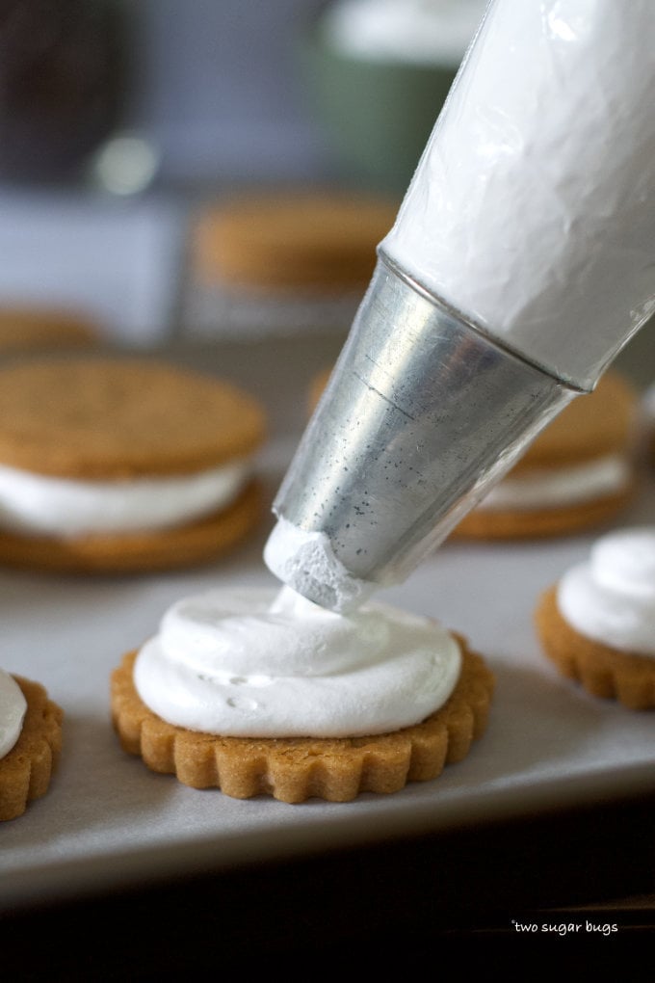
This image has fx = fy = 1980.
Operator: Before the grasp: does the metal piping tip at (x=400, y=442) fit within a 5 centimeters grip aperture?
Robot: yes
Operator: The cookie sandwich at (x=300, y=696): how long? Tell me briefly.
Robot: Estimated 5.5 centimeters.
Operator: Tell me the distance between the camera and the golden brown cookie at (x=305, y=754). Tell me briefly.
Robot: Roughly 28.2 centimeters.
Operator: Please tell me how long the golden brown cookie at (x=305, y=754) is. Tell me briefly.
Robot: 5.1 centimeters.
